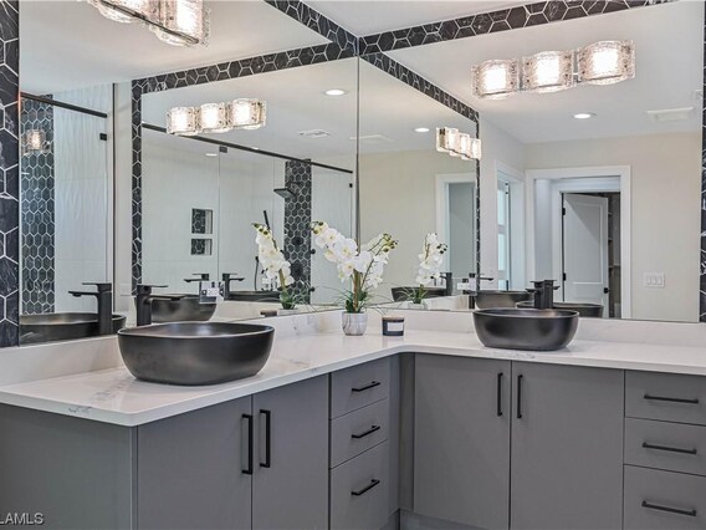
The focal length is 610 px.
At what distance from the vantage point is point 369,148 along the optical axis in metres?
3.66

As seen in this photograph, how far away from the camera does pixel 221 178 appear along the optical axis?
2709mm

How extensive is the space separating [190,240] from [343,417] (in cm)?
96

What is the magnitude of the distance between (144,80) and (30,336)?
3.45 ft

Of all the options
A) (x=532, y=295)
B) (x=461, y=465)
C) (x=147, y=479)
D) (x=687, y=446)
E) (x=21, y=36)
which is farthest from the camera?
(x=532, y=295)

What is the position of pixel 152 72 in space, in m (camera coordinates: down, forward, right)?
(-0.74, 2.35, -0.77)

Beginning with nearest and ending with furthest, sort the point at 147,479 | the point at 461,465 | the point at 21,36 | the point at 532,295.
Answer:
the point at 147,479 → the point at 21,36 → the point at 461,465 → the point at 532,295

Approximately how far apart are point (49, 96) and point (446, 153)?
2.22 m

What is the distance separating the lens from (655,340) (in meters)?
2.80

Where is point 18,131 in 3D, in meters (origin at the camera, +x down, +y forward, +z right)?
(-0.40, 1.83, -1.00)

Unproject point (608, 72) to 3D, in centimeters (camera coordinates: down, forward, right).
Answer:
(-93, 293, 124)

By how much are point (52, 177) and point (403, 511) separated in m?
2.07

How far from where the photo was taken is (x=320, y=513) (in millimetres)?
2234

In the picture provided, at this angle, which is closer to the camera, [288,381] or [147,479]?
[147,479]

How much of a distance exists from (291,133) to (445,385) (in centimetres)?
151

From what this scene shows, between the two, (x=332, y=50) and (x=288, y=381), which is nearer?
(x=288, y=381)

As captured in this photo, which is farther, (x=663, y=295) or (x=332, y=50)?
(x=332, y=50)

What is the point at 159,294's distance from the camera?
2.37 meters

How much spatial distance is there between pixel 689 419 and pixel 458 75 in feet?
6.83

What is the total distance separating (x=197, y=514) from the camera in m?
1.71

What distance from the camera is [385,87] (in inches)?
142

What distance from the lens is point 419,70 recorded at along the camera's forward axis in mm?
3529

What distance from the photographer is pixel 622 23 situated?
2.88 metres
